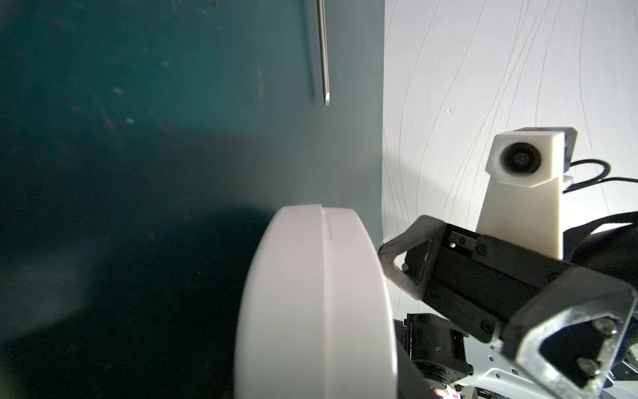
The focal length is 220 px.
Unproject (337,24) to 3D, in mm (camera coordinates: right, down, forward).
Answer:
(19, -145, 203)

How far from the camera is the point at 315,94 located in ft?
0.533

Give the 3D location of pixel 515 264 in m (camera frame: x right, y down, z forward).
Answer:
(0.136, 0.045, 0.152)

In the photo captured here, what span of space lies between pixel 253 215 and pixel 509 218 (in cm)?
17.7

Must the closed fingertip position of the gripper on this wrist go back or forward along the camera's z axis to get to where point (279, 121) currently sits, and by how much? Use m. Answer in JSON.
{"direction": "forward", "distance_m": 0.026}

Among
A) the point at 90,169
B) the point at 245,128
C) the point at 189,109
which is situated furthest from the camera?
the point at 245,128

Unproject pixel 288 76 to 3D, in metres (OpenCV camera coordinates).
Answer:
(-0.016, -0.063, 0.128)

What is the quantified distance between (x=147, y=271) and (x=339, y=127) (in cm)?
19.5

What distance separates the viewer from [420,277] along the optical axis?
7.51 inches

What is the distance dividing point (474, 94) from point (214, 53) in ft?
2.032

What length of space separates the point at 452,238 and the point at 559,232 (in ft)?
0.205

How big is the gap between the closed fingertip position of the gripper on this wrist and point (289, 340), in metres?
0.043

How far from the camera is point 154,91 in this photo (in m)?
0.062

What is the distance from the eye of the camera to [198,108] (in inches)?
2.97

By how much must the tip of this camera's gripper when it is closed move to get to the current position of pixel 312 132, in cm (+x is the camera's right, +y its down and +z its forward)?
(-0.3, -9.3, 6.6)

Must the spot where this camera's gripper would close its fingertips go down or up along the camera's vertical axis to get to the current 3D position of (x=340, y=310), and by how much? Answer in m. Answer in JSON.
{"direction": "up", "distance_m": 0.021}

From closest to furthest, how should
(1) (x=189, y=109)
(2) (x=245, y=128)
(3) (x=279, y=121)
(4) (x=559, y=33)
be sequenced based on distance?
(1) (x=189, y=109) < (2) (x=245, y=128) < (3) (x=279, y=121) < (4) (x=559, y=33)

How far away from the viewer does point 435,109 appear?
0.552 meters

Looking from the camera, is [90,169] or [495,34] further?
[495,34]

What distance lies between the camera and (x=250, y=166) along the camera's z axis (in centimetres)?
10.1

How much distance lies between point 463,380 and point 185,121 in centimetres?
45.7

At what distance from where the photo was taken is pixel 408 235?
0.203m

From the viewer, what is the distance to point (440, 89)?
53.8cm

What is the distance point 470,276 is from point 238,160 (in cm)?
18.8

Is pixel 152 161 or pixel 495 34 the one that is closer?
pixel 152 161

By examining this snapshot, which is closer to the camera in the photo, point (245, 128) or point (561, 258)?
point (245, 128)

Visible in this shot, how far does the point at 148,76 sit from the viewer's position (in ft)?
0.199
